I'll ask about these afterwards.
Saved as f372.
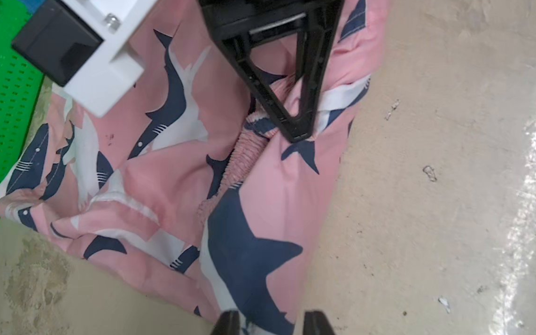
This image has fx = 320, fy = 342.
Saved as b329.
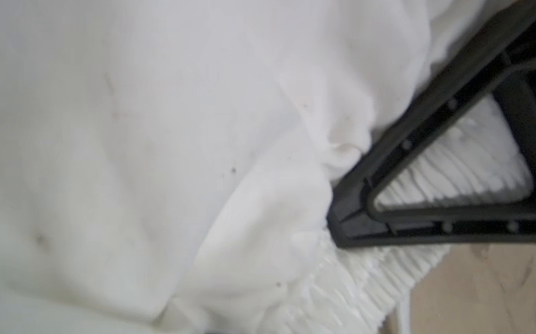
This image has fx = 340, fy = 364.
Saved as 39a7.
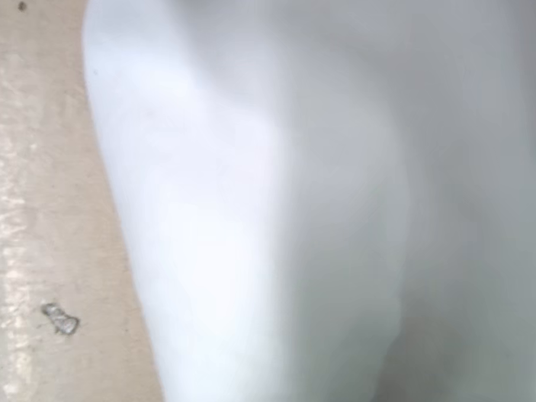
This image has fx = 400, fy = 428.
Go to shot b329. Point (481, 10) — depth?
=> 12.0 cm
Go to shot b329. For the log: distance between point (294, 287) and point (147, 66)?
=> 7.0 cm
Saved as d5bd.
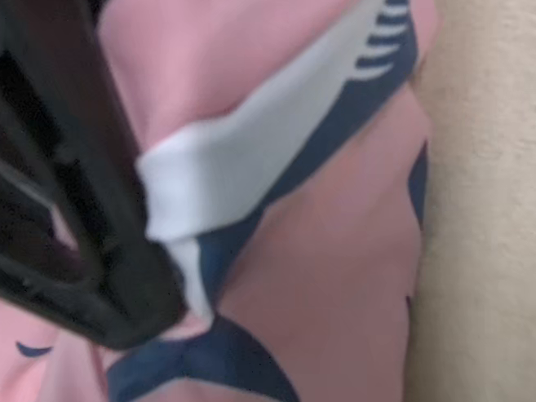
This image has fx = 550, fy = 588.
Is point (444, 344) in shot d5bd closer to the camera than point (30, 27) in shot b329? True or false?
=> false
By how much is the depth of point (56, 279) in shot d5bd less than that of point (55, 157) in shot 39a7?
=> 4.8 cm
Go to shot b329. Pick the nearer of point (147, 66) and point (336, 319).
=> point (147, 66)
